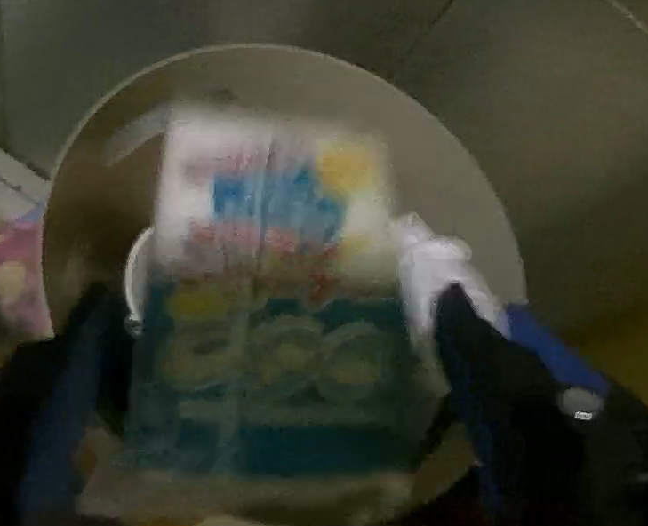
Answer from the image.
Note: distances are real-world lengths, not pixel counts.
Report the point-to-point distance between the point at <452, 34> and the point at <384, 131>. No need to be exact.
12cm
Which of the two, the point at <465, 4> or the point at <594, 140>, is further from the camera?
The point at <594, 140>
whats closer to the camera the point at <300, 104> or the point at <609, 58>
The point at <300, 104>
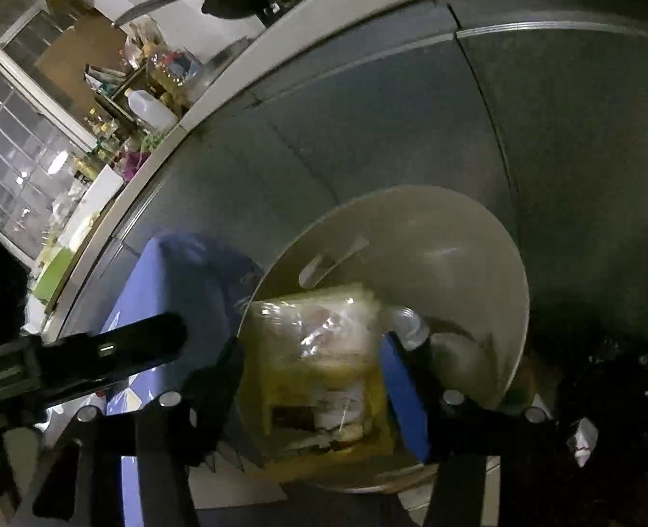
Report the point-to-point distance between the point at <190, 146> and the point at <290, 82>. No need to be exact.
50cm
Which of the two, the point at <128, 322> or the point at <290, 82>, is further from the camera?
The point at <290, 82>
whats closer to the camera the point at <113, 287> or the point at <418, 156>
The point at <418, 156>
